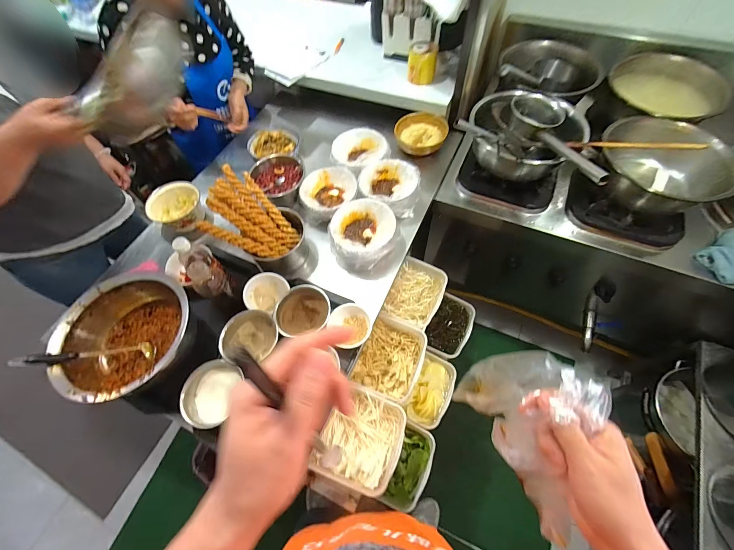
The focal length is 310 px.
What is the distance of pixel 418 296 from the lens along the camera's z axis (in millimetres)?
902

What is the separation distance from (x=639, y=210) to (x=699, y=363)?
0.563 m

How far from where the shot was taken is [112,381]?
729mm

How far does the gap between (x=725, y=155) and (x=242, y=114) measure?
4.544 feet

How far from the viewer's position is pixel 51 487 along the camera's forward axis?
1.372m

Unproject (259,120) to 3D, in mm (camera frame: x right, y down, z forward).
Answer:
(-418, -602, 1203)

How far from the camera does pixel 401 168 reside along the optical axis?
94.3 centimetres

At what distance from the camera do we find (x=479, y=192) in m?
1.001

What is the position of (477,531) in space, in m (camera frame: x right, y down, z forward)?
(0.431, 1.003, 1.208)

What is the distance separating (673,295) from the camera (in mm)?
1028

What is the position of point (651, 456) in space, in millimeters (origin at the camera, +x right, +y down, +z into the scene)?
(894, 574, 974)

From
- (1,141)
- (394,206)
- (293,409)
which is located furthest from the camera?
(394,206)

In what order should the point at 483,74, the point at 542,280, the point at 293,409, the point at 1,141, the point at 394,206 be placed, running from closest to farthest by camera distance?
the point at 293,409
the point at 1,141
the point at 394,206
the point at 483,74
the point at 542,280

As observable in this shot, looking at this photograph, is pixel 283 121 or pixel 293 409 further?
pixel 283 121

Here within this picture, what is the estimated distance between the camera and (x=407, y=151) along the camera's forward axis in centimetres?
107.3

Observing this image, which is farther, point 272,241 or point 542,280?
point 542,280

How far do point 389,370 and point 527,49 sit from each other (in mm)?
1167

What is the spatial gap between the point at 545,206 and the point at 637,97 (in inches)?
22.15

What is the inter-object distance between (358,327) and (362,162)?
50.6 centimetres

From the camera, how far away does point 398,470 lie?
81.3cm

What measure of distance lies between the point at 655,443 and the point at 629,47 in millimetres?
1378

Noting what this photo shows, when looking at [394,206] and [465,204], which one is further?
[465,204]

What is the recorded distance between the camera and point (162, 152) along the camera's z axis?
1701 mm
